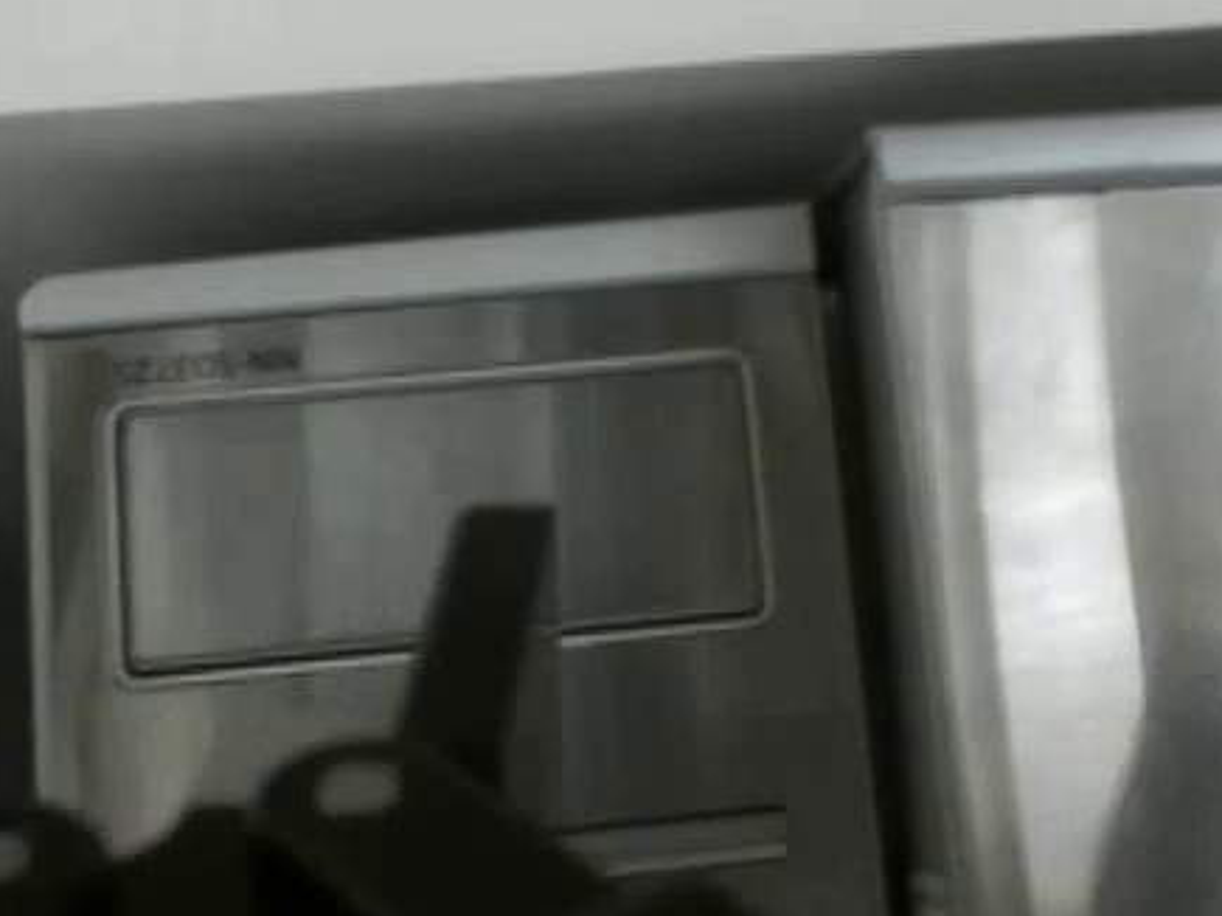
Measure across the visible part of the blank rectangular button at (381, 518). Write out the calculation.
Actual size ≈ 6.7 cm
Edges: (125, 543), (754, 483)
Apparent size = √((754 − 125)² + (543 − 483)²) = 632 px
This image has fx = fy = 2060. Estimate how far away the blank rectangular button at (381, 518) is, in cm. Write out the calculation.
Depth = focal length × actual size / apparent size = 2060 × 6.7 / 632 = 21.8 cm
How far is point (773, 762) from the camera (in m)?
0.217
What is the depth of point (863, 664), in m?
0.224
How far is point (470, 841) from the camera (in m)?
0.110
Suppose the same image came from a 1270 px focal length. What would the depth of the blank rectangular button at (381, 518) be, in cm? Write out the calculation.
Depth = focal length × actual size / apparent size = 1270 × 6.7 / 632 = 13.5 cm
